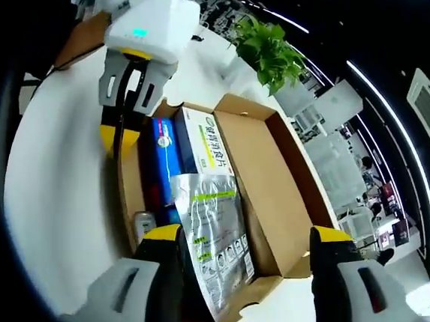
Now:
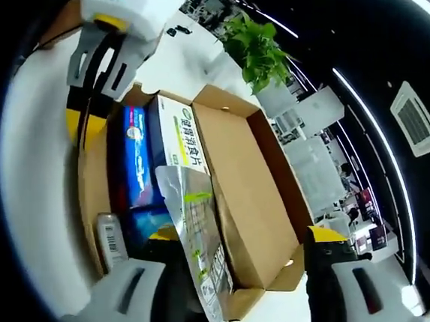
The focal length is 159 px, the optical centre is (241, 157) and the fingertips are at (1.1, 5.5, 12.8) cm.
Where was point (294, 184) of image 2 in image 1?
[312, 182]
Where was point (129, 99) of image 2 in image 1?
[156, 112]
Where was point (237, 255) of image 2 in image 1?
[259, 246]
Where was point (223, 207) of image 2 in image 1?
[247, 203]
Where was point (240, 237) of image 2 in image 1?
[262, 230]
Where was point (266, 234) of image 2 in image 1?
[285, 227]
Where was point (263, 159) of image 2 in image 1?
[283, 159]
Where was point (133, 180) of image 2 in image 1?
[166, 182]
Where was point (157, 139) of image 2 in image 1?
[185, 146]
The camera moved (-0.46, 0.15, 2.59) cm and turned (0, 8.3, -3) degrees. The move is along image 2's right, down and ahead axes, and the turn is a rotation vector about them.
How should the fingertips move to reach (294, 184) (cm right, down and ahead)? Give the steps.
In image 1: (312, 182)
Lens distortion: small
Corrected for the turn = (312, 182) rotated by (0, -8.3, 3) degrees = (285, 184)
Disparity in x = 285 − 294 = -9 px, too small to triangulate
Depth ≈ 28.9 cm
Right of the camera ≈ 10.1 cm
Down from the camera ≈ 5.2 cm
Offset = (right, down, depth) − fingertips = (10.1, 5.2, 28.9) − (1.1, 5.5, 12.8) = (9.0, -0.3, 16.1) cm
Between the fingers? no
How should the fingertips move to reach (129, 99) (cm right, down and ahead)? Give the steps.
In image 1: (156, 112)
Lens distortion: too large to triangulate
Depth ≈ 16.2 cm
Right of the camera ≈ -15.0 cm
Down from the camera ≈ -7.7 cm
Offset = (right, down, depth) − fingertips = (-15.0, -7.7, 16.2) − (1.1, 5.5, 12.8) = (-16.1, -13.2, 3.4) cm
Between the fingers? no
